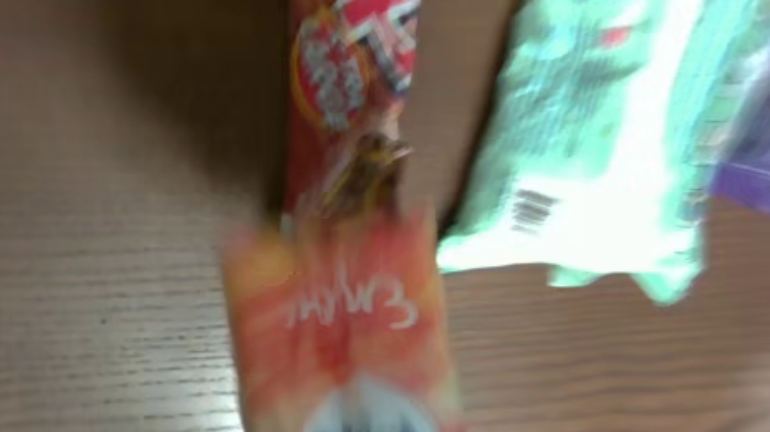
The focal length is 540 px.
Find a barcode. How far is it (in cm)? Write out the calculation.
Pixel: (534, 204)
Edges: (530, 232), (537, 192)
Apparent span = sqrt((537 - 530)**2 + (232 - 192)**2) = 41 px
Actual span ~ 1.3 cm
Depth = focal length * actual span / apparent span = 540 * 1.3 / 41 = 17.1 cm
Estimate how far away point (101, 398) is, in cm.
17.9
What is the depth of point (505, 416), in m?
0.23
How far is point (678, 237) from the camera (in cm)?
16.6
